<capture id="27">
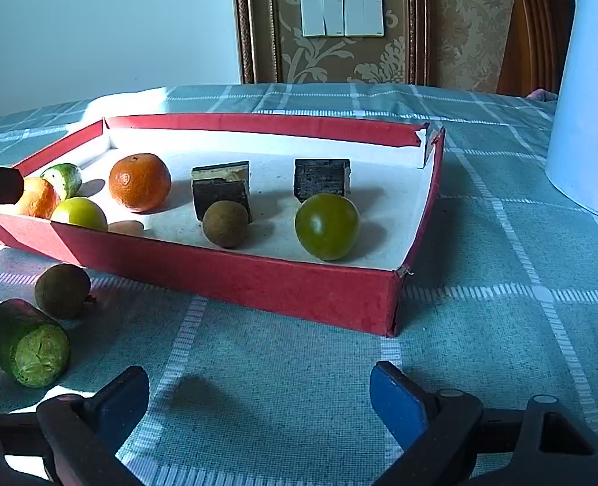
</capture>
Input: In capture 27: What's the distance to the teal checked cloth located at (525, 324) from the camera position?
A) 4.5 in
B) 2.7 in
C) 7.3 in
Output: C
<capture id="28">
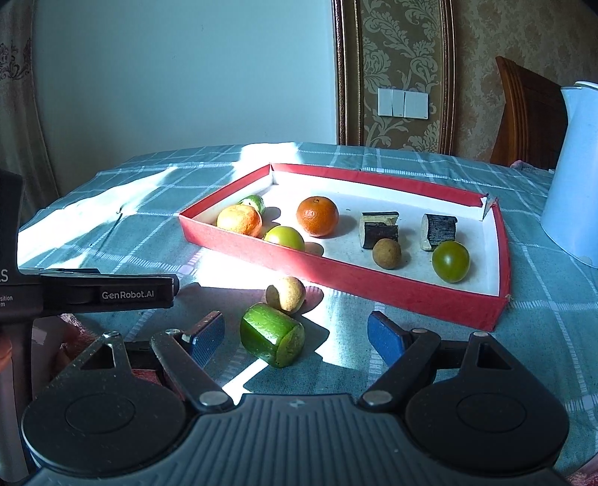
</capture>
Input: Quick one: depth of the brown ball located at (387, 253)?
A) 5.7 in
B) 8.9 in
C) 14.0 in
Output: B
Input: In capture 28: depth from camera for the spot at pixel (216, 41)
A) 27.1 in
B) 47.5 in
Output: A
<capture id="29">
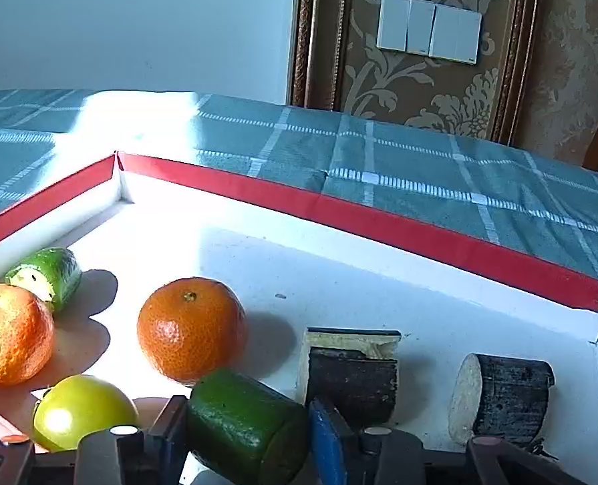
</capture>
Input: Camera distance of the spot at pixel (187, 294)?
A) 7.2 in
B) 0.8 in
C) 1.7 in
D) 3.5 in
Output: A
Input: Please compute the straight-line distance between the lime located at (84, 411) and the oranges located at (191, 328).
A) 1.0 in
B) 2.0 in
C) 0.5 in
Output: B
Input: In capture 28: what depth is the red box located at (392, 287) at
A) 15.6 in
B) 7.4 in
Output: B
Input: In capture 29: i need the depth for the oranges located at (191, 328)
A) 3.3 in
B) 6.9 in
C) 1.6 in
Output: B
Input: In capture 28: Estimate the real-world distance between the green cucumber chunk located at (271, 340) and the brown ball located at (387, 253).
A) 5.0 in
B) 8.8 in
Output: A
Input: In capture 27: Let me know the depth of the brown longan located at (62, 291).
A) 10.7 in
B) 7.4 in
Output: B
